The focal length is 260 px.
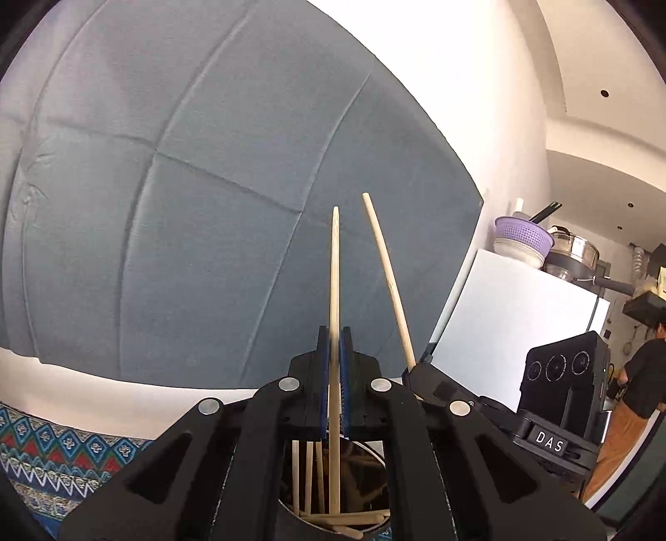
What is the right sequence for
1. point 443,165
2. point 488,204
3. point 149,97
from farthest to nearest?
point 488,204, point 443,165, point 149,97

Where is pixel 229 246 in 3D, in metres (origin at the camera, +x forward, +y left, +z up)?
(0.297, 0.126, 0.031)

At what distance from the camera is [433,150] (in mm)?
472

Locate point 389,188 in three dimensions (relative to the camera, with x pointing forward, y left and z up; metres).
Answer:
(0.432, -0.103, 0.147)

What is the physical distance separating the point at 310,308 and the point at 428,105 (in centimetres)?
46.2

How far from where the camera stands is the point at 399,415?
63 millimetres

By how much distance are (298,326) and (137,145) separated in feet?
1.143

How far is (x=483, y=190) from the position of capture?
68.6 cm

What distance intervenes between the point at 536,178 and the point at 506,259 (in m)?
1.051

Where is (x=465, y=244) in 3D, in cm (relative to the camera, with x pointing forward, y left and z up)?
(70.8, -41.1, 8.3)

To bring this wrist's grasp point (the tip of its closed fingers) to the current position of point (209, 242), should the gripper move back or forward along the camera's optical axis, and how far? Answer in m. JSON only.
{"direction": "forward", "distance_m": 0.149}

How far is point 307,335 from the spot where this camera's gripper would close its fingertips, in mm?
310

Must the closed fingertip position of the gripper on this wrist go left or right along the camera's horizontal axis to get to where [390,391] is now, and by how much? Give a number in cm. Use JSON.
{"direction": "right", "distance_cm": 1.9}

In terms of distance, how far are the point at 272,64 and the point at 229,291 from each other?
0.304 metres

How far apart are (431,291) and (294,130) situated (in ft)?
1.741

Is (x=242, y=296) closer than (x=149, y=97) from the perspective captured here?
No

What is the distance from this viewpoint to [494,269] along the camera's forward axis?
0.719 meters

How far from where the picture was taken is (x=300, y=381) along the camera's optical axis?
7.9 centimetres

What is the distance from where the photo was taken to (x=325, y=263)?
0.399 meters

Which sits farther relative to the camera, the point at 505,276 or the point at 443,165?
the point at 505,276

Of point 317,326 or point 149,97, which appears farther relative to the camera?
point 317,326

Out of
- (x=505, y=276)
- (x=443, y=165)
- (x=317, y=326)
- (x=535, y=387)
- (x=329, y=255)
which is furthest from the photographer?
(x=505, y=276)

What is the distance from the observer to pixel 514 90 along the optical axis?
688 mm

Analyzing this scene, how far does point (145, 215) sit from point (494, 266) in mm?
890

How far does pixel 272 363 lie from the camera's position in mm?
405

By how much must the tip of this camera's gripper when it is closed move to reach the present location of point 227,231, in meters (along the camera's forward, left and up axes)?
(0.158, 0.126, 0.083)

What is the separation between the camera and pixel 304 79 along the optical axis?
271 mm
